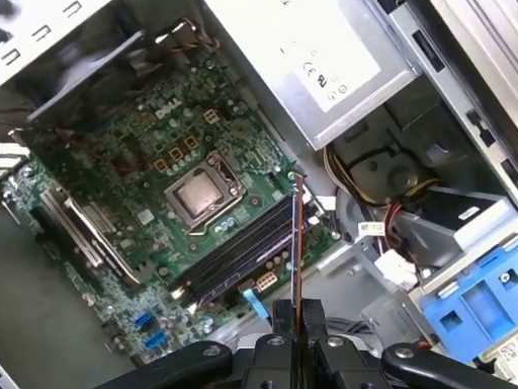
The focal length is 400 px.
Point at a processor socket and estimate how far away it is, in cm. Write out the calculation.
Location: (210, 187)
Opposite edges: (178, 216), (232, 171)
Apparent size = √((232 − 178)² + (216 − 171)²) = 70 px
Physical size ≈ 6.7 cm
Distance from the camera = focal length × physical size / apparent size = 400 × 6.7 / 70 = 38.3 cm
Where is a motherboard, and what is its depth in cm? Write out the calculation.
Location: (159, 203)
Opposite edges: (64, 270), (266, 128)
Apparent size = √((266 − 64)² + (270 − 128)²) = 247 px
Physical size ≈ 24.4 cm
Distance from the camera = focal length × physical size / apparent size = 400 × 24.4 / 247 = 39.5 cm
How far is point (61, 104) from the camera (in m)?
0.252
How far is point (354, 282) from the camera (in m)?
0.413
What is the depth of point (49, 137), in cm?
35.3
